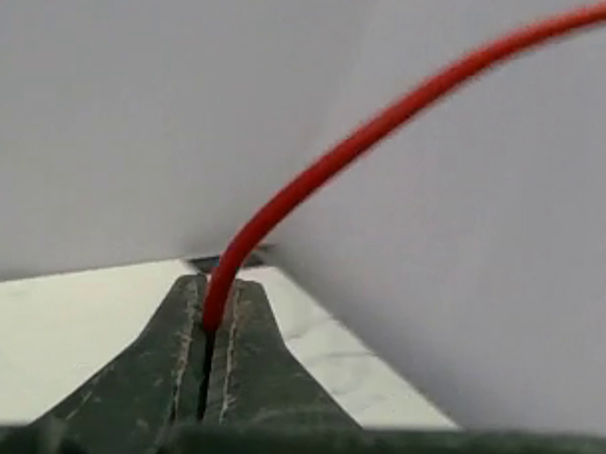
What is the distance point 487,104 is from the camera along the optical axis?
799mm

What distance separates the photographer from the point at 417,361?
87.9 centimetres

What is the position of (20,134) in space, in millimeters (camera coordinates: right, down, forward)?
(-242, -79, 656)

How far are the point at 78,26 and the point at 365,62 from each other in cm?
36.7

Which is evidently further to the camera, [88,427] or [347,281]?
[347,281]

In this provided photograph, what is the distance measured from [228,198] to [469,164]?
263 millimetres

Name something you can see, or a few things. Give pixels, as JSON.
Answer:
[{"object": "red cable", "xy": [427, 94]}]

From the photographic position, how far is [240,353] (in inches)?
4.05

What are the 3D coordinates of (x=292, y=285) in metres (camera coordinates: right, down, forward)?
(-0.014, 0.068, 0.918)

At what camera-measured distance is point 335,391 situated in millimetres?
769

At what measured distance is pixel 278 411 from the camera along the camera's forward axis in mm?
84

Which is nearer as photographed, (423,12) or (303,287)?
(423,12)

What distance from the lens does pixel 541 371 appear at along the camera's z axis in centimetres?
77.7

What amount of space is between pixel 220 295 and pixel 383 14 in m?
0.787

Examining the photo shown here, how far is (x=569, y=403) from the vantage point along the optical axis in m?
0.759

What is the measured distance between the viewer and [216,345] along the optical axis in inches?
4.19

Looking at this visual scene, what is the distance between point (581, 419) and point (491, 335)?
0.115m

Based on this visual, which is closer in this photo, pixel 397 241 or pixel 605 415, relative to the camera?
pixel 605 415
